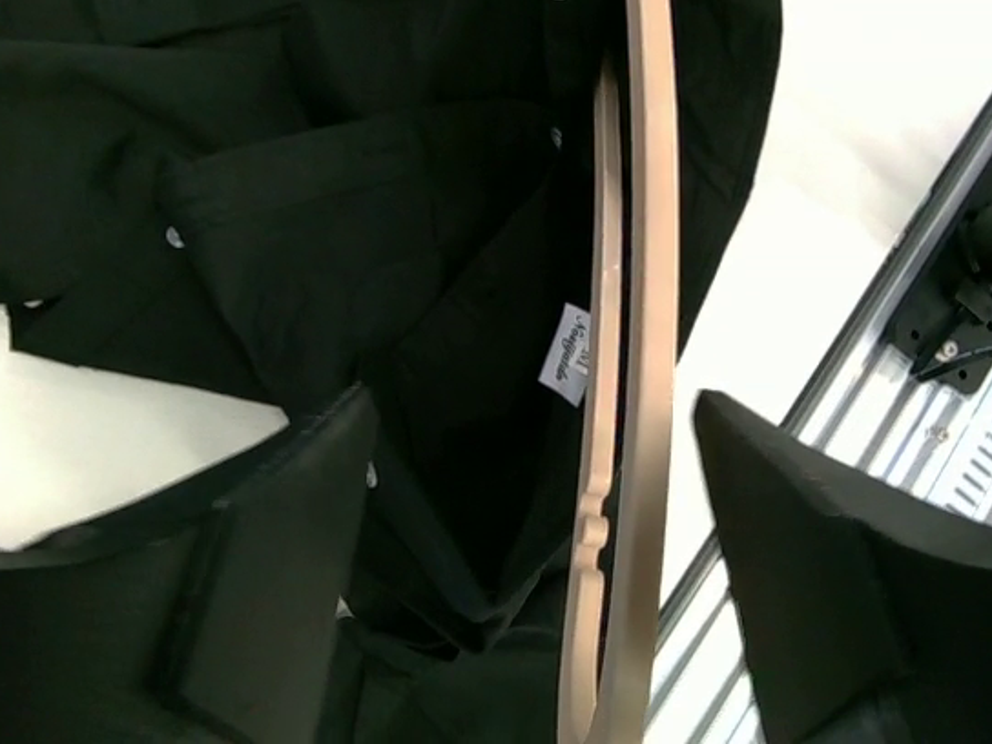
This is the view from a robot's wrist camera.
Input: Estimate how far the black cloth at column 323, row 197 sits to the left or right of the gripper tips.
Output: left: 103 millimeters
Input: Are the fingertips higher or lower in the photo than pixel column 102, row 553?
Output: higher
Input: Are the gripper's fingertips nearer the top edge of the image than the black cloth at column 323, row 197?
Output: no
